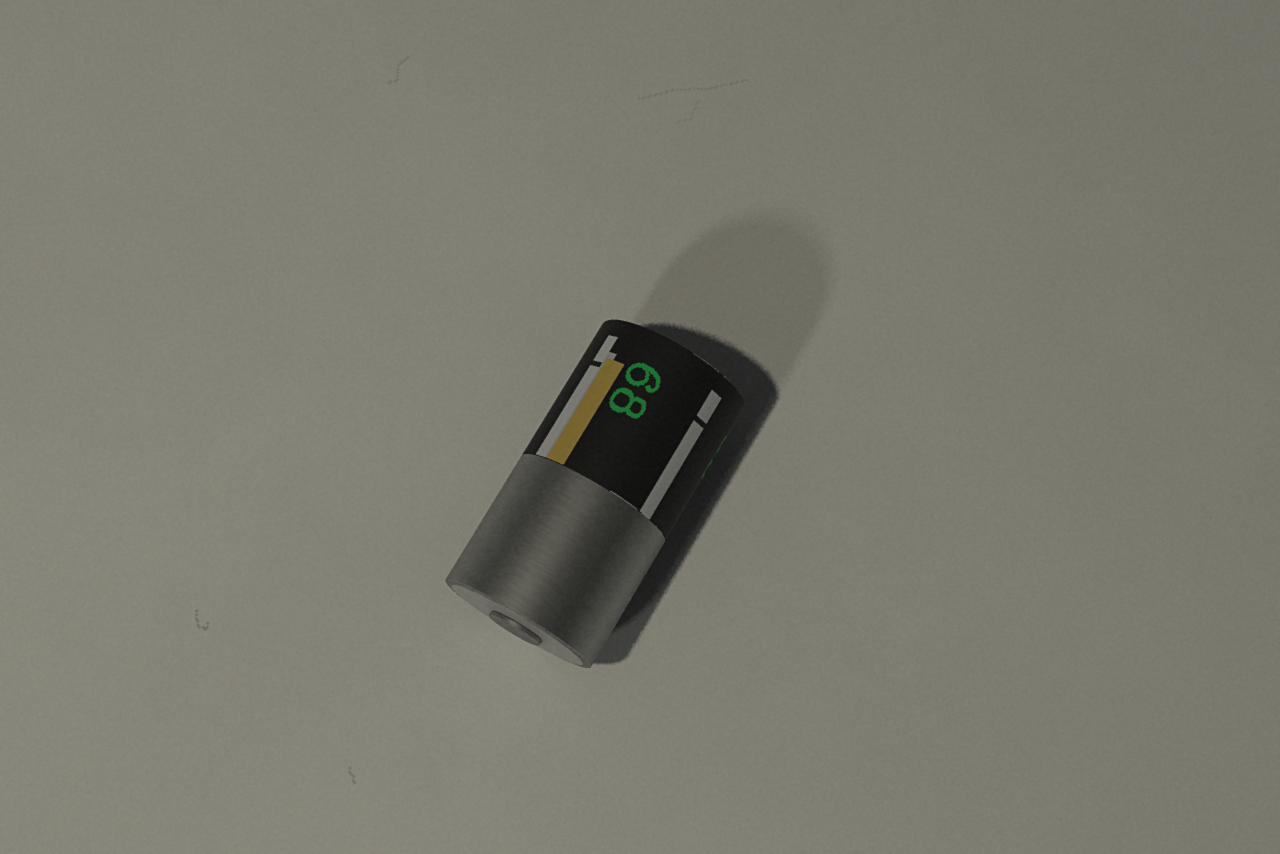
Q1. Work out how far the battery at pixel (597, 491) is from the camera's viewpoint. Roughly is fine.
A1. 402 mm

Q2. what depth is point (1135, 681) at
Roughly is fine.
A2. 426 mm

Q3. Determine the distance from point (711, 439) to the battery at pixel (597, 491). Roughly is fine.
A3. 27 mm

